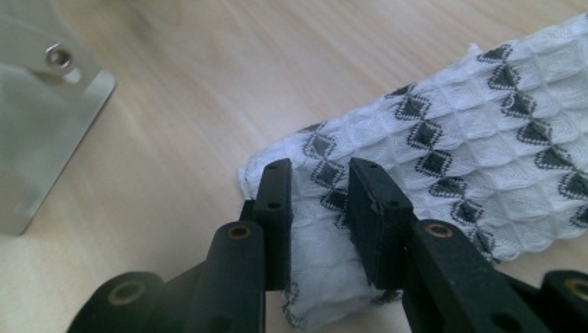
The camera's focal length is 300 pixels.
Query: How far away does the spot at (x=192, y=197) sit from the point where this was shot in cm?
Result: The distance between the lens and the spot at (x=192, y=197) is 13.0 centimeters.
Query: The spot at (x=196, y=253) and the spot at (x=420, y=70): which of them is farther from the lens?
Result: Between the spot at (x=196, y=253) and the spot at (x=420, y=70), the one lying at greater depth is the spot at (x=420, y=70).
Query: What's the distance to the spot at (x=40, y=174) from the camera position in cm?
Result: Along the camera's viewing axis, the spot at (x=40, y=174) is 13.8 centimeters out.
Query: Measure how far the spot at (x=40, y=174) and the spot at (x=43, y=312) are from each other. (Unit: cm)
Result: The spot at (x=40, y=174) and the spot at (x=43, y=312) are 6.1 centimeters apart.
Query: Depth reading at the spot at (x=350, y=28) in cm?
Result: The camera sees the spot at (x=350, y=28) at a depth of 16.3 centimeters.
